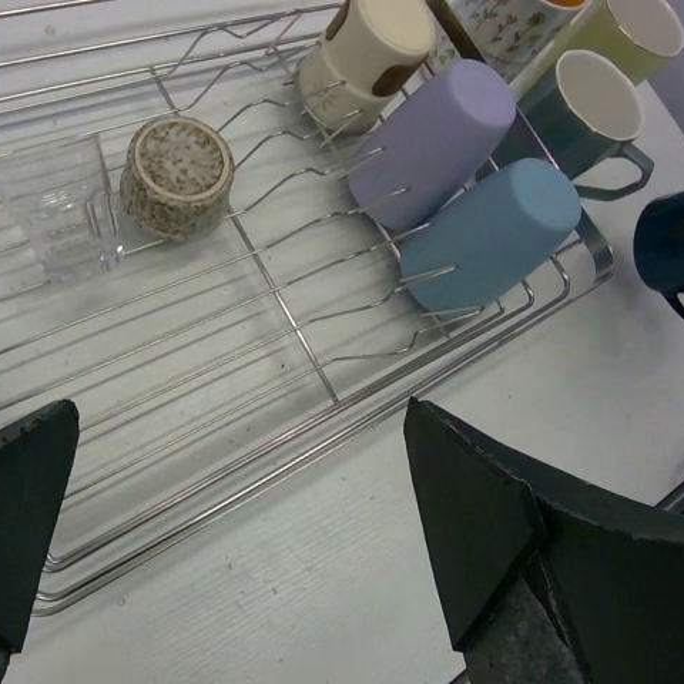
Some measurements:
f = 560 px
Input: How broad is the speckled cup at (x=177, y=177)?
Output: Approx. 6.2 cm.
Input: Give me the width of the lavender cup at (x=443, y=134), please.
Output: Approx. 6.7 cm.
